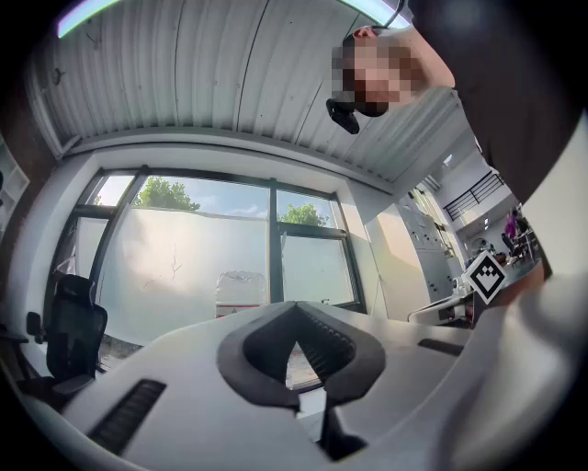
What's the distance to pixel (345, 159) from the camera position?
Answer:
Roughly 1769 millimetres.
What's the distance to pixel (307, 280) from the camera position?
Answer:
Roughly 1246 millimetres.
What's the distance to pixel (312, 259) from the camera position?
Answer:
Roughly 1360 millimetres.
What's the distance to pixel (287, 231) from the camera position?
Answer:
Roughly 1360 millimetres.
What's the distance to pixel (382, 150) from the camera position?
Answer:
Roughly 1605 millimetres.
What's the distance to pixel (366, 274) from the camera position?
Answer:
Roughly 1298 millimetres.
